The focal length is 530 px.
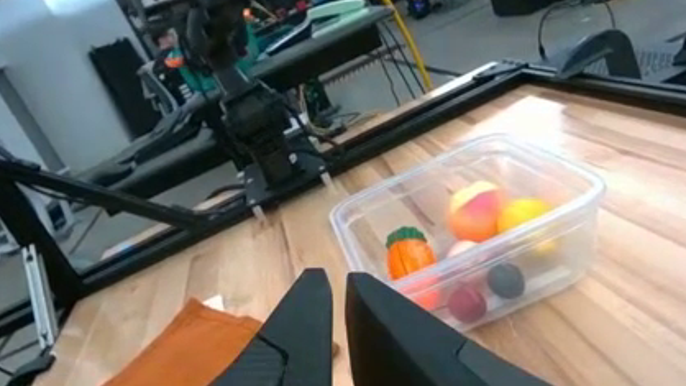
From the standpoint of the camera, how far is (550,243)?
357mm

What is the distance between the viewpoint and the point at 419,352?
7.2cm

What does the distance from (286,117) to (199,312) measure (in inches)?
12.35

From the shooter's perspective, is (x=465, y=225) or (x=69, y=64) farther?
(x=69, y=64)

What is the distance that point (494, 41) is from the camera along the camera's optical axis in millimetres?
3988

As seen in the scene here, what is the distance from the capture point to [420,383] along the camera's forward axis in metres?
0.07

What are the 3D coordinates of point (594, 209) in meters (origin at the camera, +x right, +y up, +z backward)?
(0.156, -0.011, -0.353)

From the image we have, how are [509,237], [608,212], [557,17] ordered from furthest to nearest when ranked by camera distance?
[557,17]
[608,212]
[509,237]

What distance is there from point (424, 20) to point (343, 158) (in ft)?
16.71

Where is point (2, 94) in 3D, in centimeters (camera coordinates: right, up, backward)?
(-304.6, 88.6, -442.3)

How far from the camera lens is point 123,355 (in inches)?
21.55

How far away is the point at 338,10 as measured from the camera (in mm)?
1116

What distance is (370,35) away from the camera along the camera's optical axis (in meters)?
1.08

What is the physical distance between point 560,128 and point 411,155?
0.19 m

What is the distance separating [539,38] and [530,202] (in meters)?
3.40

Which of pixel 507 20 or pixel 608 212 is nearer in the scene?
pixel 608 212

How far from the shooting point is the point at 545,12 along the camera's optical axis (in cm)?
412.9

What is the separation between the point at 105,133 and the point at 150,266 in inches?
179.50

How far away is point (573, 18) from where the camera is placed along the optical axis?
152.43 inches

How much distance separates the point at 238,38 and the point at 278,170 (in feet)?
0.66

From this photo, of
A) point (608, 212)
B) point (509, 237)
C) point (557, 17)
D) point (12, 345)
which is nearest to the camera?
point (509, 237)

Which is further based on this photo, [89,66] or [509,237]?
[89,66]

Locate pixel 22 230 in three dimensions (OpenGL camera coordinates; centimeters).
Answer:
(-46.0, -5.4, -71.0)
